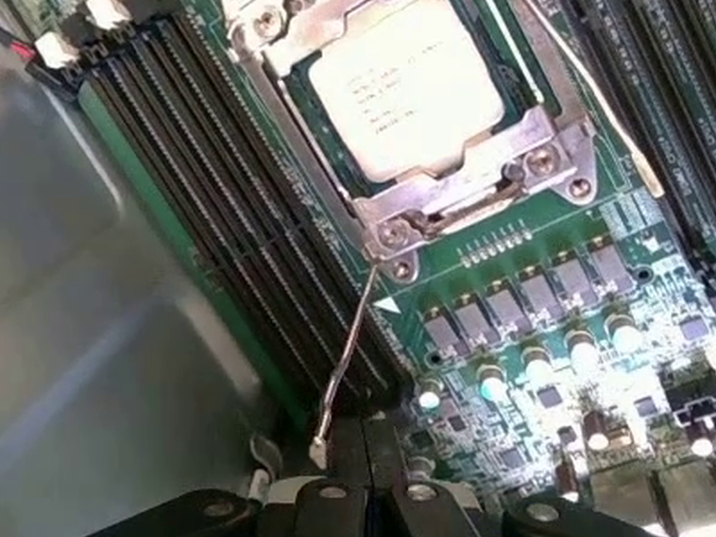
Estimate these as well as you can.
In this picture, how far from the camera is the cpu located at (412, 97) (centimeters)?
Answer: 18.9 cm
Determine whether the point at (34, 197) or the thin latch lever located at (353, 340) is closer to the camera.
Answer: the point at (34, 197)
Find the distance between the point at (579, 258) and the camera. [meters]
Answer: 0.205 m
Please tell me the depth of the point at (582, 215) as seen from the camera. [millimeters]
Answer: 203 mm
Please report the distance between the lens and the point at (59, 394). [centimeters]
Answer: 16.6 cm
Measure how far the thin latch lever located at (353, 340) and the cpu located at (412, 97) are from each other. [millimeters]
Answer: 79 mm
